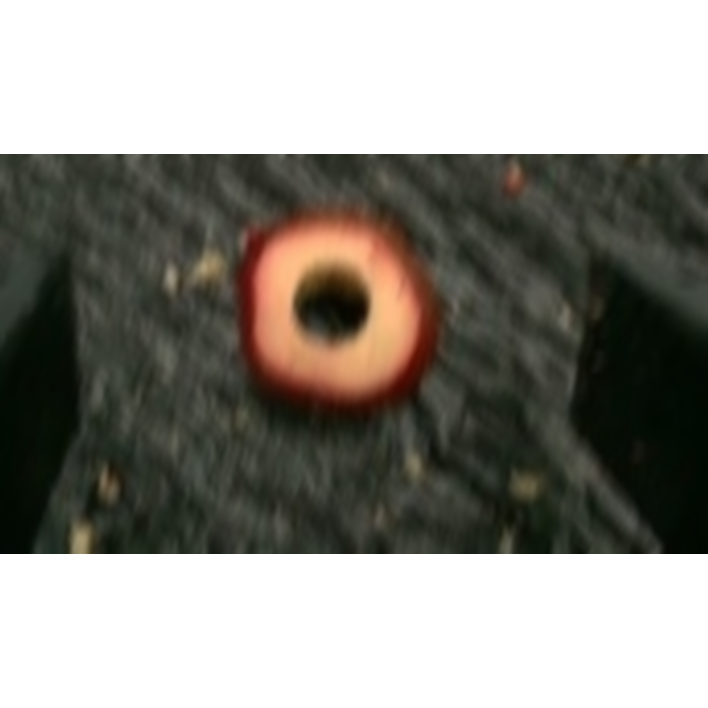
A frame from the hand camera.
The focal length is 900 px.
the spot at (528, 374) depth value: 14.2 centimeters
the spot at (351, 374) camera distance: 12.5 centimeters
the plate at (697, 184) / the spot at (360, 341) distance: 5.8 centimeters
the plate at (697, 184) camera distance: 14.0 centimeters
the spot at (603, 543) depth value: 13.9 centimeters
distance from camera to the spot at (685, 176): 14.0 centimeters
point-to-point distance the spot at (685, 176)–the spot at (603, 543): 5.6 centimeters
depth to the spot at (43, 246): 14.2 centimeters
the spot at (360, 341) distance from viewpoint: 12.5 centimeters
